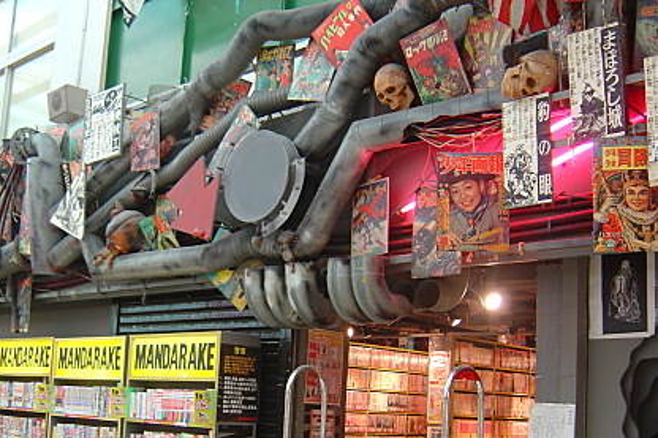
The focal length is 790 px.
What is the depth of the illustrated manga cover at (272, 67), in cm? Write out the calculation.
Edge pixels: (275, 45), (275, 89)
Real span ≈ 28.9 cm
Span in the image = 89 - 45 = 44 px
Depth = focal length * real span / span in the image = 790 * 28.9 / 44 = 518.9 cm
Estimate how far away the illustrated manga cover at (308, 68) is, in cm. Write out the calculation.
Edge pixels: (313, 41), (300, 101)
Real span ≈ 36.2 cm
Span in the image = sqrt((313 - 300)^2 + (101 - 41)^2) = 61 px
Depth = focal length * real span / span in the image = 790 * 36.2 / 61 = 468.8 cm
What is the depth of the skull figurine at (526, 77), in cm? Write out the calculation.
Edge pixels: (503, 74), (558, 74)
Real span ≈ 24.4 cm
Span in the image = 558 - 503 = 55 px
Depth = focal length * real span / span in the image = 790 * 24.4 / 55 = 350.5 cm
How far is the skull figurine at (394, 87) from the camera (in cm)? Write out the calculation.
Edge pixels: (394, 62), (394, 111)
Real span ≈ 25.1 cm
Span in the image = 111 - 62 = 49 px
Depth = focal length * real span / span in the image = 790 * 25.1 / 49 = 404.7 cm
